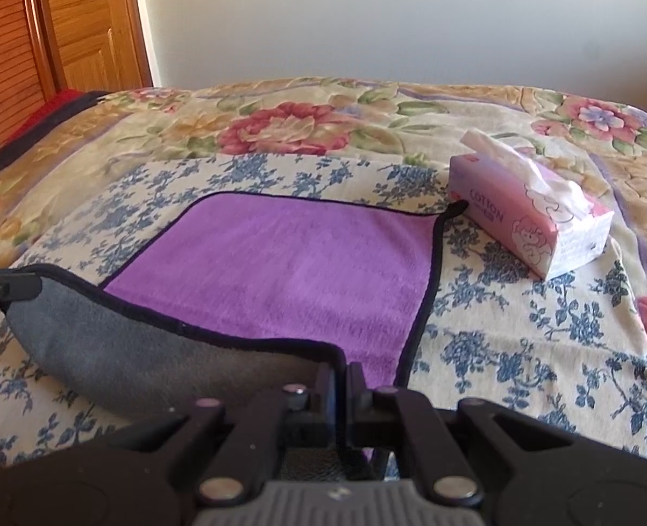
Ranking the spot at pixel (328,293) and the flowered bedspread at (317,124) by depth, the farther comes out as the flowered bedspread at (317,124).
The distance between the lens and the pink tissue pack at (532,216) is 11.7 in.
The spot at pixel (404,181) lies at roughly 18.2 in from the camera.
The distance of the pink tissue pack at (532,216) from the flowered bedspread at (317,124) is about 19.2 in.
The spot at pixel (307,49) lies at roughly 61.1 in from the camera.
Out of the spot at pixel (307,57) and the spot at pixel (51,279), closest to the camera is the spot at pixel (51,279).
